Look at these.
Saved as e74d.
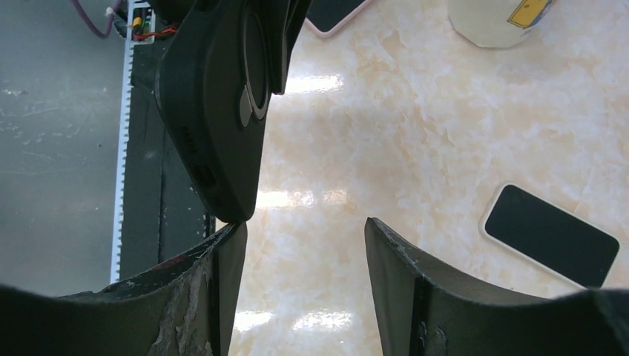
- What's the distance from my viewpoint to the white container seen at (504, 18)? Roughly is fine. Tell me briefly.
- About 363 mm.
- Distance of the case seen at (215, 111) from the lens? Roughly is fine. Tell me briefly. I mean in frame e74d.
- Depth: 106 mm.
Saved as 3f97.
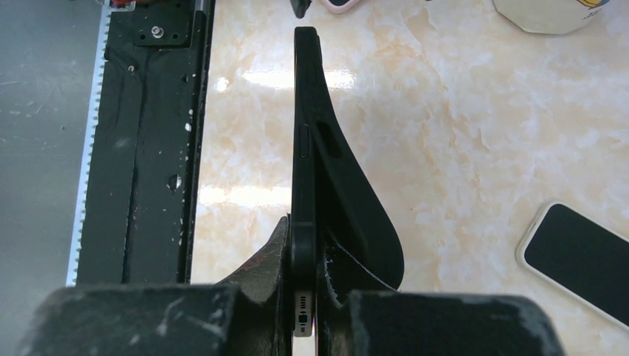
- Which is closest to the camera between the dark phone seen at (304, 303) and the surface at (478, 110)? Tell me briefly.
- That would be the dark phone seen at (304, 303).
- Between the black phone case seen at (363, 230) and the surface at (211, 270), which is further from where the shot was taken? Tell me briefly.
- The surface at (211, 270), by depth.
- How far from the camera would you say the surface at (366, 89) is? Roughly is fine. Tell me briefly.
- About 357 mm.
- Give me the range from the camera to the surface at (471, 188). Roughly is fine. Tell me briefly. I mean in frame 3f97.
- I'd estimate 333 mm.
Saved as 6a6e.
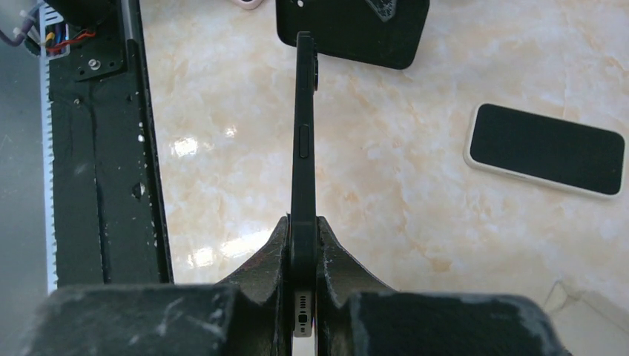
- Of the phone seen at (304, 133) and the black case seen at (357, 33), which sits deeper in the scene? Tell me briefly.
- It would be the black case.
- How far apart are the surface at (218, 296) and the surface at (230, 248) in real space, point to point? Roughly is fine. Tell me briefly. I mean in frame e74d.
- About 19 mm.
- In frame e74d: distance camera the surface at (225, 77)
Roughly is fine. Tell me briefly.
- The surface at (225, 77) sits about 114 mm away.
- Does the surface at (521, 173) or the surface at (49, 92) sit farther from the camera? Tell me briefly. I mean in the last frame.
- The surface at (49, 92) is the more distant one.
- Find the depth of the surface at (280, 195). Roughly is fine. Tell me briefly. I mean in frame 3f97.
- Around 350 mm.
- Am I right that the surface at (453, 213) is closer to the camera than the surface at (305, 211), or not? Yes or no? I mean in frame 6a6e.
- no
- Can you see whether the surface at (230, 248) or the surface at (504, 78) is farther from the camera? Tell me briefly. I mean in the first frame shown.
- The surface at (504, 78) is further.
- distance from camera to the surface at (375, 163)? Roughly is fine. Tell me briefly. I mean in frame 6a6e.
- That's 354 mm.
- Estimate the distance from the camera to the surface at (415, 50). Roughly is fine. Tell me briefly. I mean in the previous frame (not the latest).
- Maybe 357 mm.
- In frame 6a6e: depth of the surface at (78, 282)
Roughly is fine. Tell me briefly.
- That's 348 mm.
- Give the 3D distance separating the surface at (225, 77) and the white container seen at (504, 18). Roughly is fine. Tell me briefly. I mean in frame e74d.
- Straight line: 383 mm.
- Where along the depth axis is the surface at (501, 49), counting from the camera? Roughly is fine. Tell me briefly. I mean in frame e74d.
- That's 425 mm.
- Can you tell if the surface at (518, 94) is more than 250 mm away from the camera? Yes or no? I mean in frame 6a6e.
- yes
